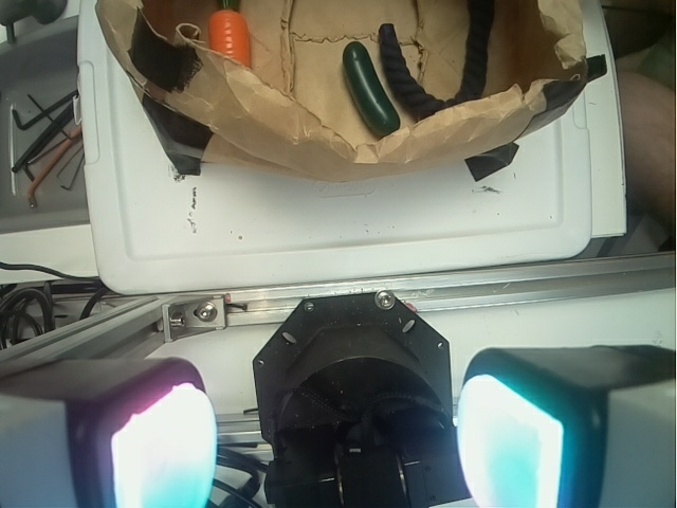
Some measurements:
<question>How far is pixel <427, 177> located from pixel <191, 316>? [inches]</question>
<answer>The distance is about 9.0 inches.</answer>
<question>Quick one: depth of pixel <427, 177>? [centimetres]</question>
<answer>About 29.3 centimetres from the camera.</answer>
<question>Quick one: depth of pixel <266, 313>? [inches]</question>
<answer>11.6 inches from the camera.</answer>
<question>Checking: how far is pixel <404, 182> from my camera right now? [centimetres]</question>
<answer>Approximately 29.3 centimetres.</answer>
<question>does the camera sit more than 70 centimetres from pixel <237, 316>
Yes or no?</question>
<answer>no</answer>
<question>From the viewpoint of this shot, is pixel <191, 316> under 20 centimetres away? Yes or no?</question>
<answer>no</answer>
